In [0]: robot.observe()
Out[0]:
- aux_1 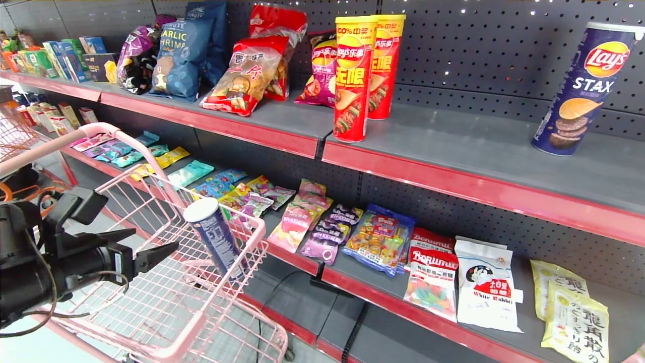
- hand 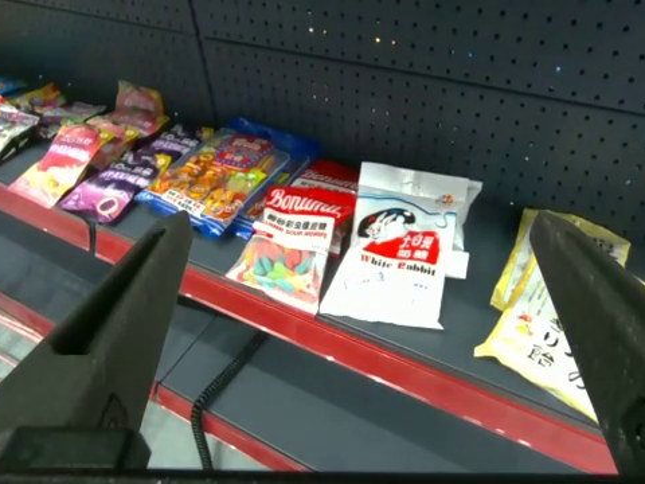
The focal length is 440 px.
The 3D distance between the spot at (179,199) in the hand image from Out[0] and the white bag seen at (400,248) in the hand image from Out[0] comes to 12.6 inches.
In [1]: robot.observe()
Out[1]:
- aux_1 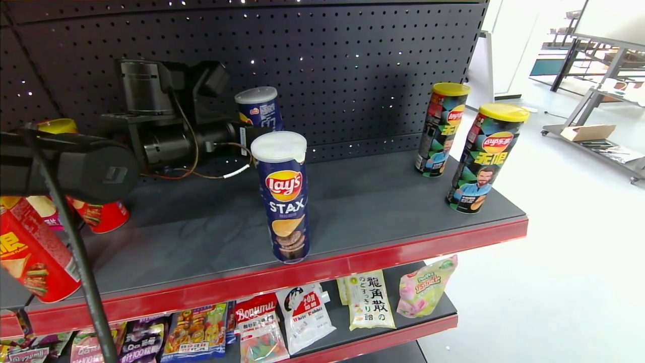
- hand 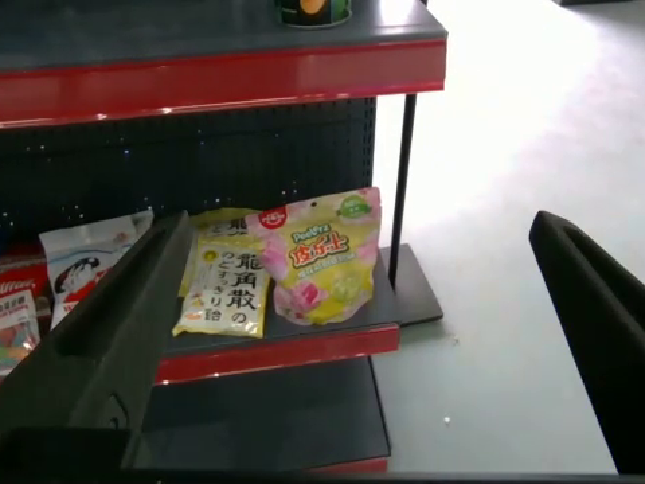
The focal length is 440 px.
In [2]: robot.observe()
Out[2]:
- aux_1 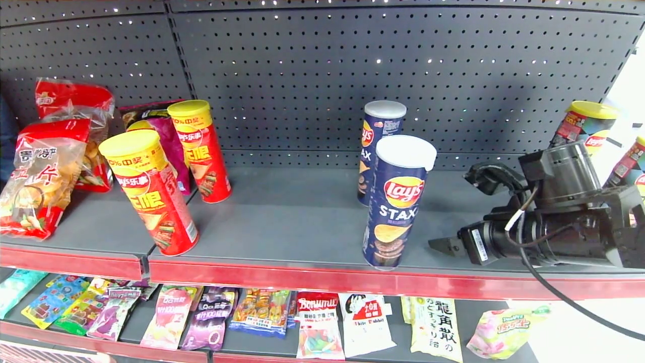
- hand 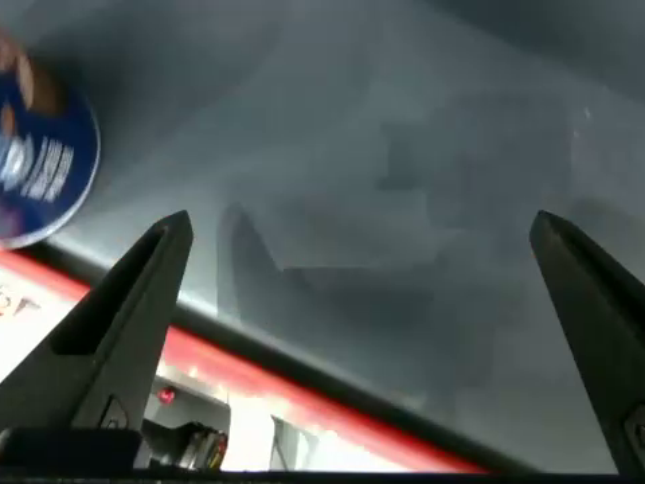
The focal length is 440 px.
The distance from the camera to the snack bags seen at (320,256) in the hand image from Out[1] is 23.4 inches.
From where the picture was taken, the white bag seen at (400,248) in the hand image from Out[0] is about 21.0 inches away.
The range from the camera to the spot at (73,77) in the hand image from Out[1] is 12.9 inches.
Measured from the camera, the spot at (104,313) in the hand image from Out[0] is 3.4 inches away.
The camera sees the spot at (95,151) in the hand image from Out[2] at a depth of 6.1 inches.
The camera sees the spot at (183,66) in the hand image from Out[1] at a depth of 13.1 inches.
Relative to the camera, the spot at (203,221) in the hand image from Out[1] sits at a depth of 31.4 inches.
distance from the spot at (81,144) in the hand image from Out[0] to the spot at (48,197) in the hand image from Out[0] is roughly 4.4 inches
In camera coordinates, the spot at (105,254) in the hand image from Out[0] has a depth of 25.4 inches.
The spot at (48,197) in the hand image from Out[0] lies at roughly 26.9 inches from the camera.
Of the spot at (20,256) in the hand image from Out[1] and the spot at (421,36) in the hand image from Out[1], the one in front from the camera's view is the spot at (421,36) in the hand image from Out[1].
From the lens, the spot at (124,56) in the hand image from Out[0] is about 32.4 inches away.
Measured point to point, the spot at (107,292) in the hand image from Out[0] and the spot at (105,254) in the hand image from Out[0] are 24.4 inches apart.
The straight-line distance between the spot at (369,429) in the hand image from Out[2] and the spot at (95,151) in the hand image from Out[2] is 5.3 inches.
